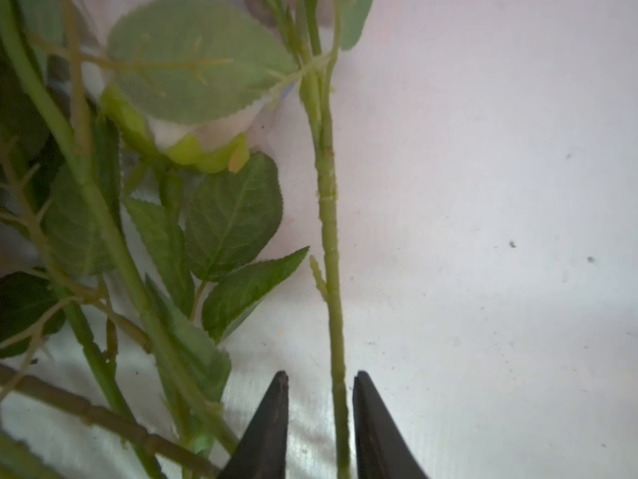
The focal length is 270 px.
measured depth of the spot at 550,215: 5.8 inches
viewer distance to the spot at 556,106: 5.7 inches
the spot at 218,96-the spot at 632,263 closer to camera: The spot at 218,96
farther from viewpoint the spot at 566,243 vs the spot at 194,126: The spot at 566,243
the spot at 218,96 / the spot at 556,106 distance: 6.7 inches
